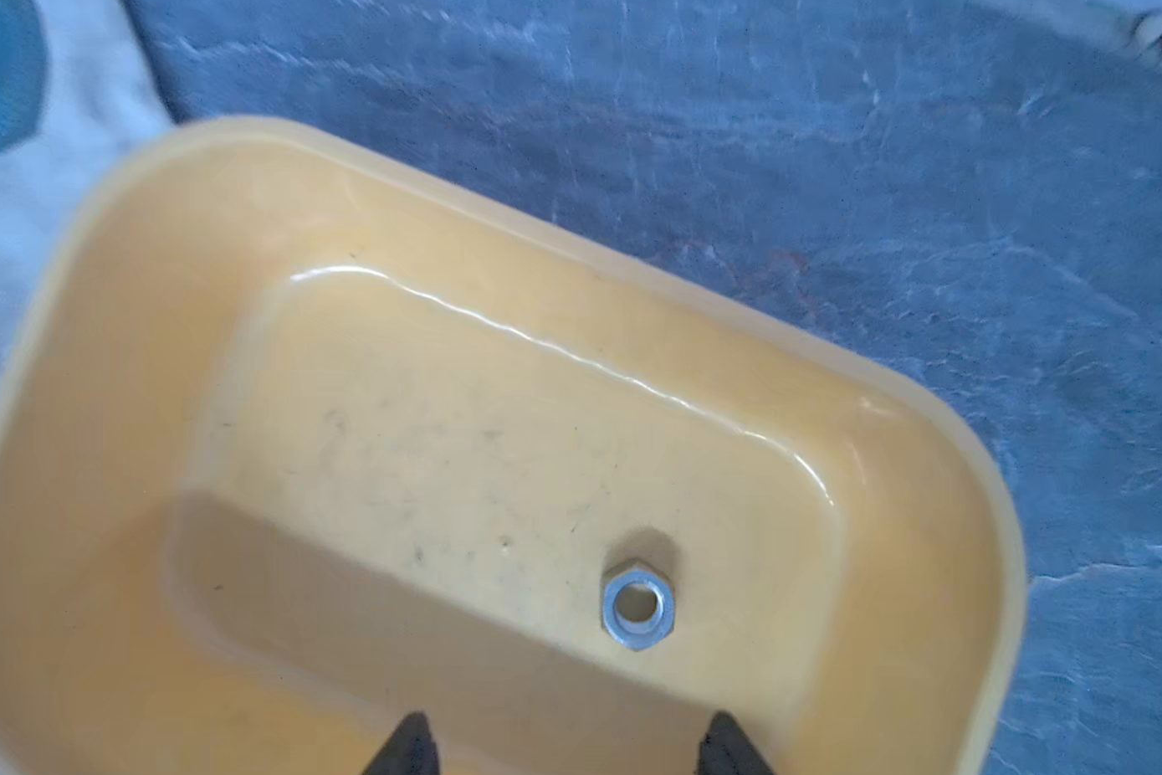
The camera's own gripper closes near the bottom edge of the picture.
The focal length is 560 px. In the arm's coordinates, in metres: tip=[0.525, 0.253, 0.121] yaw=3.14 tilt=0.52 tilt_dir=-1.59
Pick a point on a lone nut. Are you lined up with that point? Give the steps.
Lone nut: at (638, 607)
Where the gripper would land: (561, 612)
Error right in the picture: about 0.026 m
Error up in the picture: about 0.001 m
Picture right, in the arm's axes = (cos(yaw), sin(yaw)) = (cos(3.14), sin(3.14)) = (-1.000, 0.002)
Picture up, in the arm's axes = (-sin(yaw), cos(yaw)) = (-0.002, -1.000)
Move = error right * picture right + error up * picture up = 0.026 * (-1.000, 0.002) + 0.001 * (-0.002, -1.000) = (-0.026, -0.001) m
Target = tip + move = (0.525, 0.253) + (-0.026, -0.001) = (0.499, 0.252) m
Length of the move = sqrt((-0.026)^2 + (-0.001)^2) = 0.026 m
Lined up (within 0.02 m)? 0.026 >= 0.02, so no
